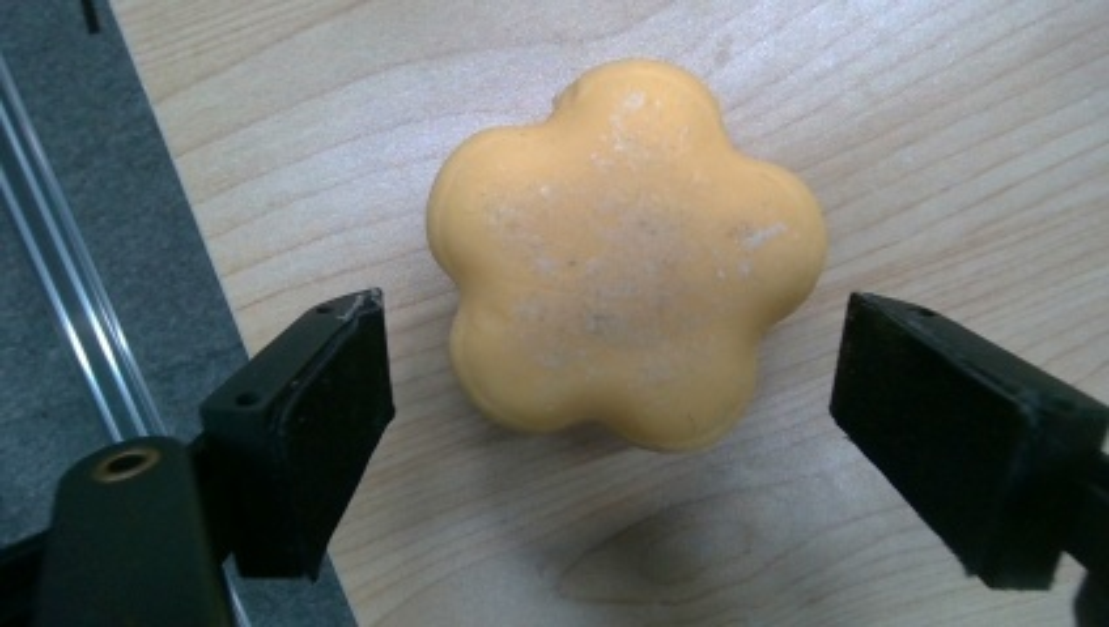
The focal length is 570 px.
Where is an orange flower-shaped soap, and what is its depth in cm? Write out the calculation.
Location: (626, 257)
Edges: (475, 134), (746, 398)
Size in pixels = √((746 - 475)² + (398 - 134)²) = 378 px
Actual size ≈ 5.8 cm
Depth = focal length × actual size / size in pixels = 570 × 5.8 / 378 = 8.7 cm
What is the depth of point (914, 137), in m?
0.11
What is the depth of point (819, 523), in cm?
12.2
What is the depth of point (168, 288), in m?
0.82
